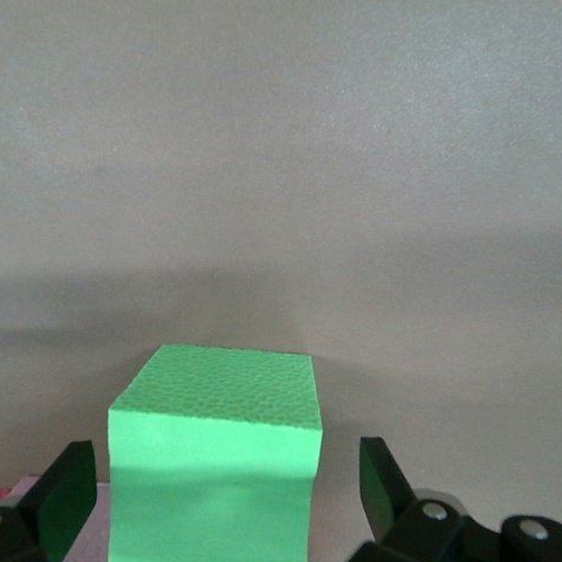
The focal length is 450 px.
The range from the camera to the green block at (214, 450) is 0.118 m.
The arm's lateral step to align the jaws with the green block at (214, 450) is 0.001 m left.
